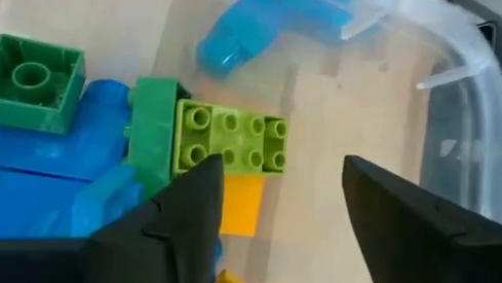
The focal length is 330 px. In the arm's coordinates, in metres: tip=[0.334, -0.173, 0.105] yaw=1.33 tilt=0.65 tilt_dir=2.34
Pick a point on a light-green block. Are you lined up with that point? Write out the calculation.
Light-green block: pixel (229, 139)
Going straight down, the gripper lands at: (233, 173)
Offset right in the image ≈ -0.003 m
Offset up in the image ≈ 0.016 m
Image right, in the arm's axes = (cos(yaw), sin(yaw)) = (cos(1.33), sin(1.33)) = (0.238, 0.971)
Image up, in the arm's axes = (-sin(yaw), cos(yaw)) = (-0.971, 0.238)
Move = offset right × image right + offset up × image up = -0.003 × (0.238, 0.971) + 0.016 × (-0.971, 0.238) = (-0.016, 0.001) m
New position = tip + move = (0.334, -0.173) + (-0.016, 0.001) = (0.318, -0.172) m
Distance to move = √((-0.016)² + 0.001²) = 0.016 m
Lined up (within 0.02 m)? 0.016 < 0.02, so yes
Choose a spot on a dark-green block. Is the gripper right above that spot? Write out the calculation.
Dark-green block: pixel (27, 80)
Going straight down, the gripper lands at: (233, 173)
Offset right in the image ≈ -0.089 m
Offset up in the image ≈ 0.037 m
Image right, in the arm's axes = (cos(yaw), sin(yaw)) = (cos(1.33), sin(1.33)) = (0.238, 0.971)
Image up, in the arm's axes = (-sin(yaw), cos(yaw)) = (-0.971, 0.238)
Move = offset right × image right + offset up × image up = -0.089 × (0.238, 0.971) + 0.037 × (-0.971, 0.238) = (-0.057, -0.078) m
New position = tip + move = (0.334, -0.173) + (-0.057, -0.078) = (0.277, -0.251) m
Distance to move = √((-0.057)² + (-0.078)²) = 0.097 m
Lined up (within 0.02 m)? 0.097 ≥ 0.02, so no
